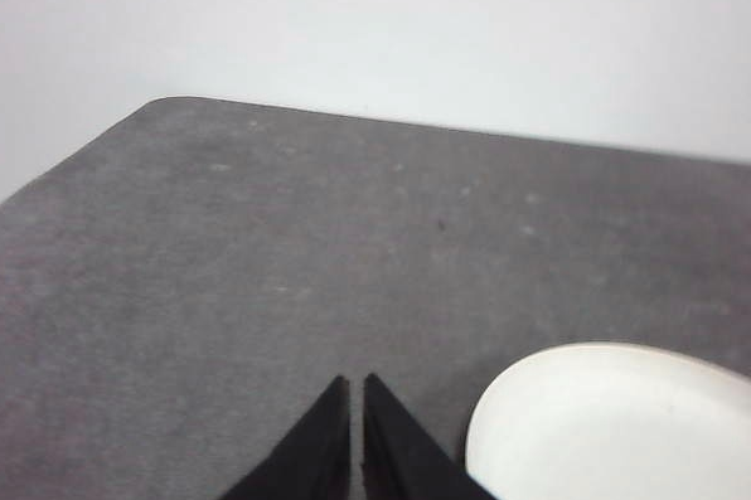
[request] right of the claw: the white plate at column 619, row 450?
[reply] yes
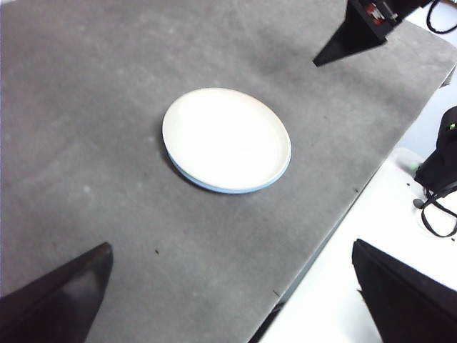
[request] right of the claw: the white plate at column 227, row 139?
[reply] no
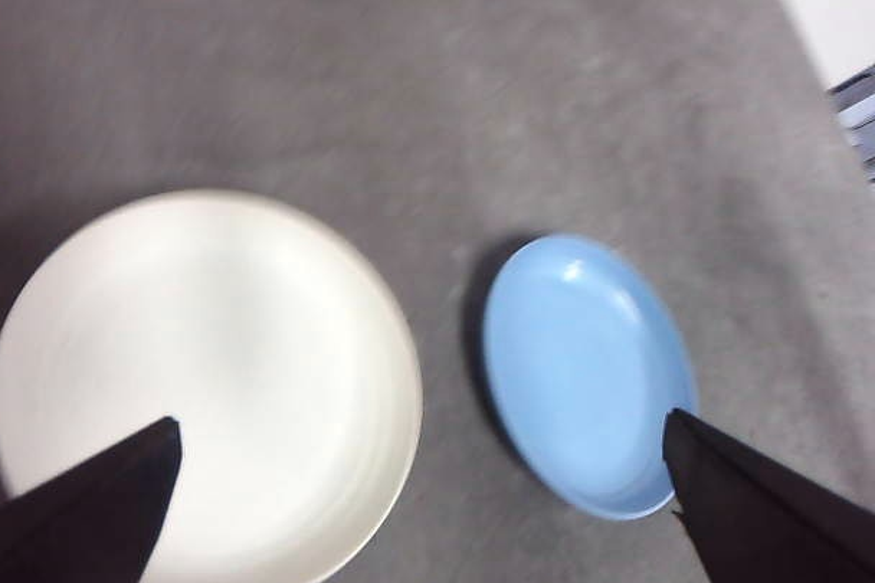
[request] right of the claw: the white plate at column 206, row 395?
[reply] no
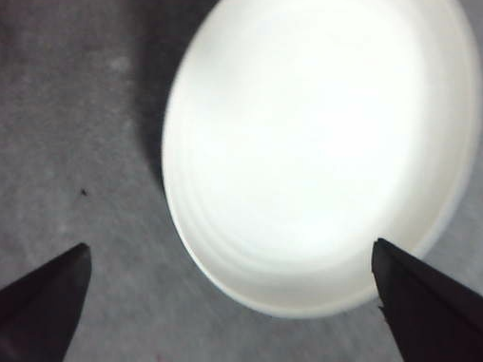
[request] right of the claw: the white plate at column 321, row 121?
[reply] yes
